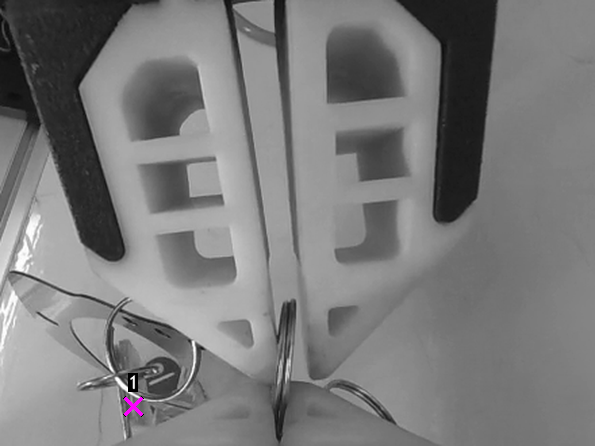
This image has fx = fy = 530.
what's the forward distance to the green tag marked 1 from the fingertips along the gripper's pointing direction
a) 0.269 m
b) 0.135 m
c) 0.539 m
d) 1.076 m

b) 0.135 m

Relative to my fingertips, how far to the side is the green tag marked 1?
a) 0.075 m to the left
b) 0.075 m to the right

a) 0.075 m to the left

